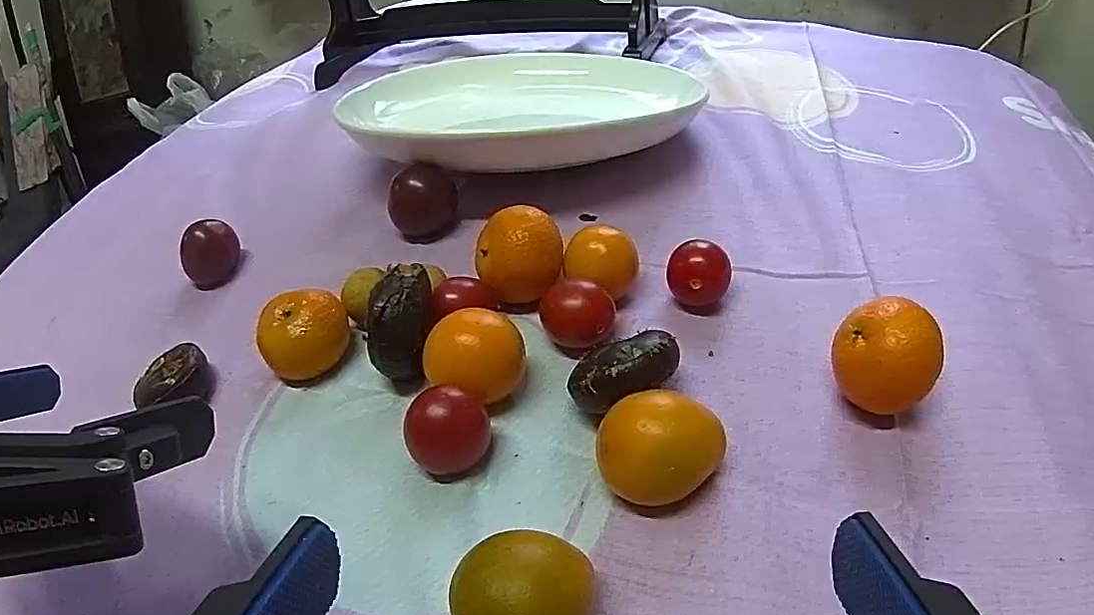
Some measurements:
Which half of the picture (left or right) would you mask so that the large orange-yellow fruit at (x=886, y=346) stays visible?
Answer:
left
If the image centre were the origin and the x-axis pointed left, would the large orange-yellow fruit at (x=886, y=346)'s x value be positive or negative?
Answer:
negative
